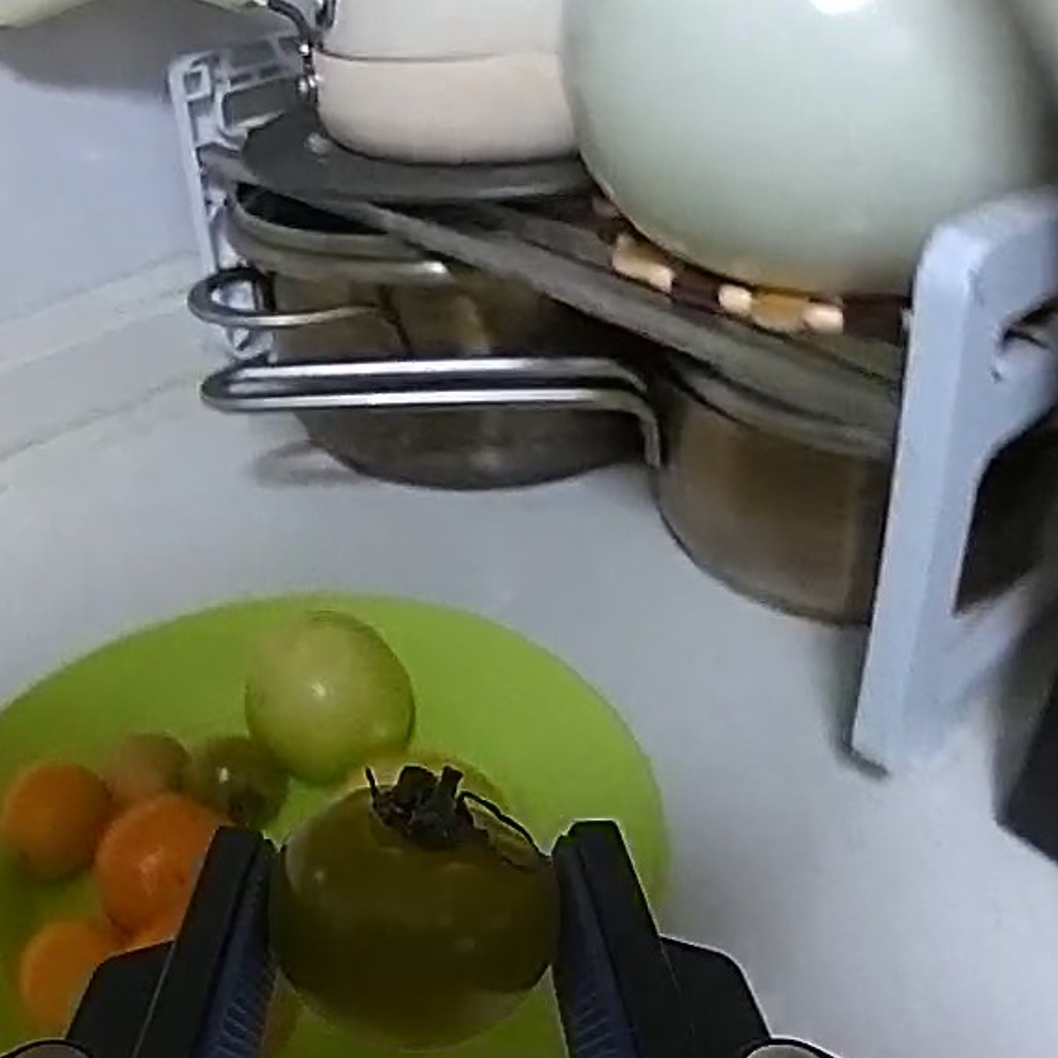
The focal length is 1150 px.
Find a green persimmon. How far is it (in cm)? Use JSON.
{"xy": [418, 916], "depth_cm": 10.3}
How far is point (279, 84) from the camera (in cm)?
51.9
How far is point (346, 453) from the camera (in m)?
0.494
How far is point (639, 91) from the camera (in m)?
0.281
